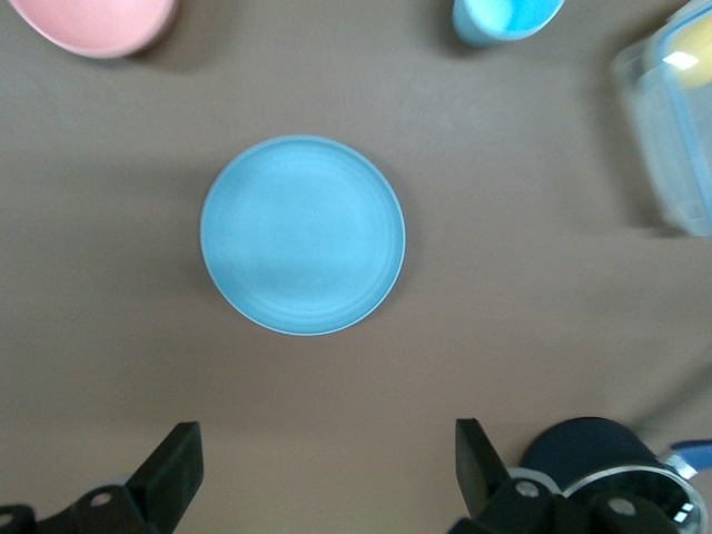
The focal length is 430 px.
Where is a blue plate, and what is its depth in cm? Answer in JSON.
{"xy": [303, 227], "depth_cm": 43.6}
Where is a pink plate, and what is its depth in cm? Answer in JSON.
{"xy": [95, 28], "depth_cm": 37.0}
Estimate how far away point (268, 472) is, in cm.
52.9
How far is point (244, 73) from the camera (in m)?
0.394
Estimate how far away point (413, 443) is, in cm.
51.8
